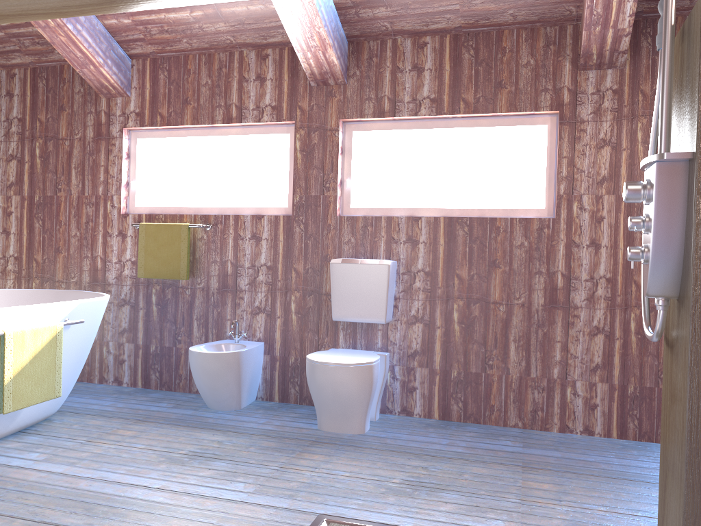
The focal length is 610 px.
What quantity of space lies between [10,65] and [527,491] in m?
4.37

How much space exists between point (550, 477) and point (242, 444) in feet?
4.64

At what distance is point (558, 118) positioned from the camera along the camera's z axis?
11.0 ft

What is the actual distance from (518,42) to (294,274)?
6.10ft

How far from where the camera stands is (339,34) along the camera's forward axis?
3.50 m

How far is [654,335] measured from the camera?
1402mm

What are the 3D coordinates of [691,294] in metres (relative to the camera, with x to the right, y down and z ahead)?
(0.70, 0.07, 1.25)

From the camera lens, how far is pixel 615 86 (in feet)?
10.5

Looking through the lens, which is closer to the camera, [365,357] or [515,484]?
[515,484]

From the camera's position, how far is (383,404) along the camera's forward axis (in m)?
3.58

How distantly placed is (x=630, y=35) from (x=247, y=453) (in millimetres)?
2730

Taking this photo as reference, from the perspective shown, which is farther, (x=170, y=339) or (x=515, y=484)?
(x=170, y=339)

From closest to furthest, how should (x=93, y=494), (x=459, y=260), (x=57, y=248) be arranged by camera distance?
(x=93, y=494) < (x=459, y=260) < (x=57, y=248)

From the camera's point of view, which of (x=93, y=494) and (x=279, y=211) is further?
(x=279, y=211)

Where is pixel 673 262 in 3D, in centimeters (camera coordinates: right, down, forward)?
(71, 0, 133)

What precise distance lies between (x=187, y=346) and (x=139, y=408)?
1.82 ft

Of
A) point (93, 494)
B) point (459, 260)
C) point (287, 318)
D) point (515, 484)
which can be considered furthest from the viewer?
point (287, 318)

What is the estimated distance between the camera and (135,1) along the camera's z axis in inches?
102

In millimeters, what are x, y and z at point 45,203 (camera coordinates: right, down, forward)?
(-2166, -421, 4312)

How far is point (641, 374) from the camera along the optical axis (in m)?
3.18

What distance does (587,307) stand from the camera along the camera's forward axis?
10.7 ft

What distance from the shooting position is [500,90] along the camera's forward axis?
11.1ft

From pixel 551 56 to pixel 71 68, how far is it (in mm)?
3196
